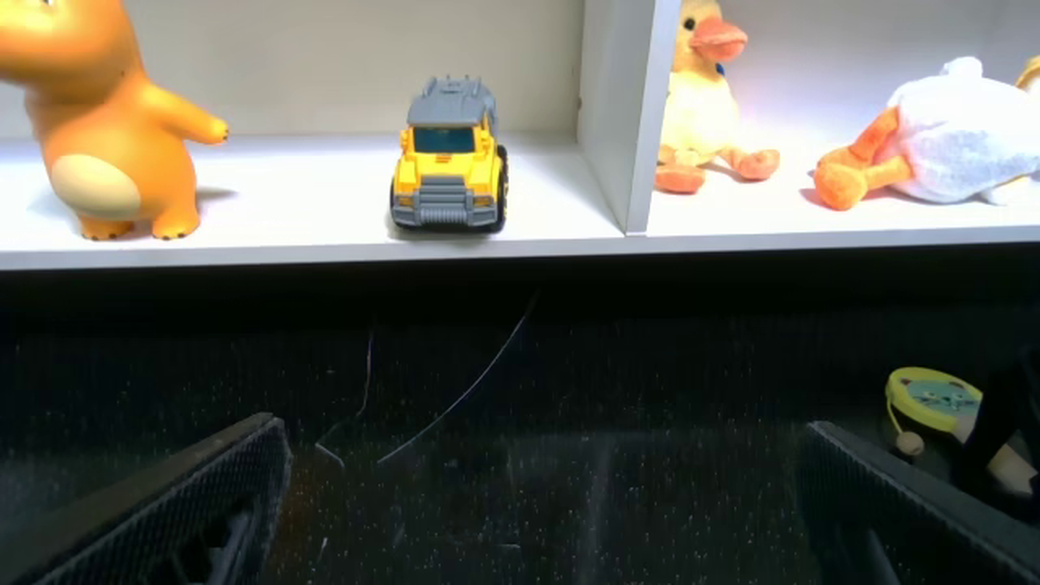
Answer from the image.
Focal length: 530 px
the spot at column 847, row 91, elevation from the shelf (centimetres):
4
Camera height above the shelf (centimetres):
14
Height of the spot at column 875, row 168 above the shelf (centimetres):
2
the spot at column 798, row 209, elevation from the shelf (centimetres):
0
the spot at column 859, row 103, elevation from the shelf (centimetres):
3
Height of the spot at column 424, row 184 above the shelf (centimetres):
3
